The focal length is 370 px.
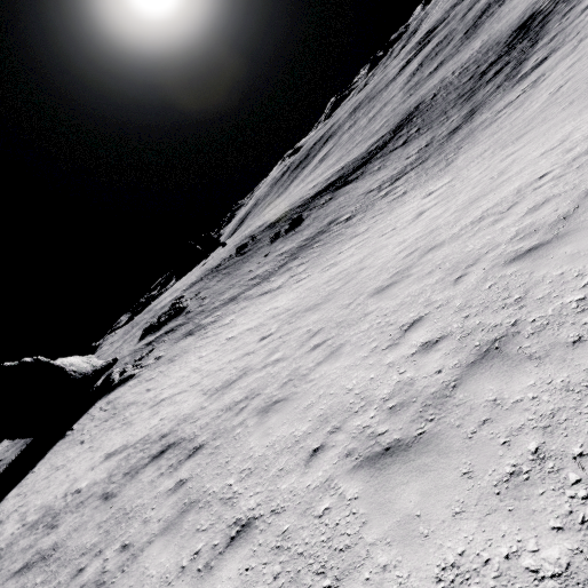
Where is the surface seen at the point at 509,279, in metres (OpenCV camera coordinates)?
(3.42, -0.24, 5.67)

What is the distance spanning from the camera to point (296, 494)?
4.96 meters

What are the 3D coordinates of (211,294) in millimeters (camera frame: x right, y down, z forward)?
(-7576, -49, 34045)

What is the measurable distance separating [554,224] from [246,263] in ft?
106

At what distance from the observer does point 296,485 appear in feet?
16.8

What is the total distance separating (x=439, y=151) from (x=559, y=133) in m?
16.2

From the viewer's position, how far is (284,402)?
787cm

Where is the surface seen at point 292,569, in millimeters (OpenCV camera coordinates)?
(-10, 2838, 4005)

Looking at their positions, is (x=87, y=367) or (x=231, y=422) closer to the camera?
(x=231, y=422)

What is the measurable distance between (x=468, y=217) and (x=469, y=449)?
802 cm

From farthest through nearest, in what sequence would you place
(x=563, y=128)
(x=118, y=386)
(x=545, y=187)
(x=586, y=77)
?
(x=118, y=386) > (x=586, y=77) > (x=563, y=128) > (x=545, y=187)

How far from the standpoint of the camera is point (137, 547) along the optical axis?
6.90 metres

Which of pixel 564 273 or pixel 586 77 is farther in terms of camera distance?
pixel 586 77

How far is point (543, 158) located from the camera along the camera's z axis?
968cm

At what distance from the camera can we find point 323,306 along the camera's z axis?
13.0 metres

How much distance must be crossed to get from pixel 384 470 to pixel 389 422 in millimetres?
737

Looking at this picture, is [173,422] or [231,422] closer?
[231,422]

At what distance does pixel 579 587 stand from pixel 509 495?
29.2 inches

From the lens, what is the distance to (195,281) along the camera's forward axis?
1774 inches

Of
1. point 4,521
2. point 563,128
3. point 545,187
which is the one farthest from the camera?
point 4,521

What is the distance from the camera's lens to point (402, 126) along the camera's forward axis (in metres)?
40.8

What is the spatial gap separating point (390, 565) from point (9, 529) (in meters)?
16.4

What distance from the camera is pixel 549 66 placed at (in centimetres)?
2074
